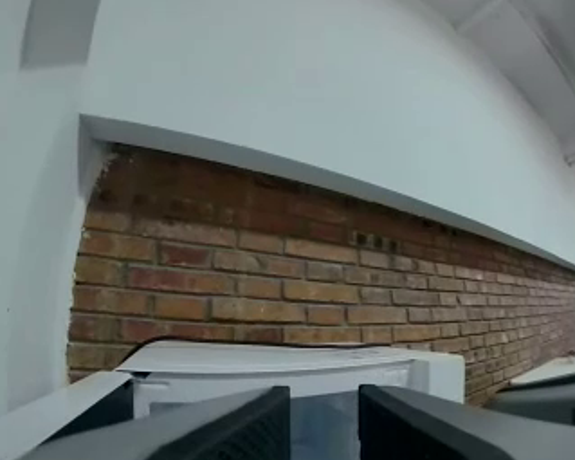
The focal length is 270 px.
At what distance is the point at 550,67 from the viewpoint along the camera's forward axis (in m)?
1.632

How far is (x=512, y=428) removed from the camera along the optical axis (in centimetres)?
4.9

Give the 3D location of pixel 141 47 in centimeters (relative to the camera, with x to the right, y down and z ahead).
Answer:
(-33.9, -41.6, 53.7)

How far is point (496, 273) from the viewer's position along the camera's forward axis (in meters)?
1.078

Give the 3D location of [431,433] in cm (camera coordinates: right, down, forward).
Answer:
(3.9, 5.7, 5.8)

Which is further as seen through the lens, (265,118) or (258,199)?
(258,199)

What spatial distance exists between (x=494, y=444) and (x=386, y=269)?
2.689 feet

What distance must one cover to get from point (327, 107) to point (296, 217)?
1.027 feet

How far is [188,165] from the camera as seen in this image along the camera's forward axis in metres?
0.679

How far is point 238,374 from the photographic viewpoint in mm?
249

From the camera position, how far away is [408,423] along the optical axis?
2.63 inches

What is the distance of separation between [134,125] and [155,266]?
0.981 feet

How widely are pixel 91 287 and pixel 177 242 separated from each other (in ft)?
0.699

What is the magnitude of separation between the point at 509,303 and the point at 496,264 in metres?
0.222

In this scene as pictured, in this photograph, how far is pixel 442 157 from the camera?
873 millimetres

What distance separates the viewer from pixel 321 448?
1.353 feet

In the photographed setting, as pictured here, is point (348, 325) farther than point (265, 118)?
Yes

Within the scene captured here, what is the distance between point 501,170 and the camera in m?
1.100

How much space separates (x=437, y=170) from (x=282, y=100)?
0.565 m

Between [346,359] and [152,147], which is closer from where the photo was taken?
[346,359]

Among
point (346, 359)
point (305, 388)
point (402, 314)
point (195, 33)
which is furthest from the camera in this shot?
point (402, 314)

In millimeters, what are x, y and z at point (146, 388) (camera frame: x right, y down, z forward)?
(-133, 142, 216)

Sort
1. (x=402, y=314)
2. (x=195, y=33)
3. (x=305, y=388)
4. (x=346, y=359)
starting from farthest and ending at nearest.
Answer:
(x=402, y=314) → (x=195, y=33) → (x=346, y=359) → (x=305, y=388)
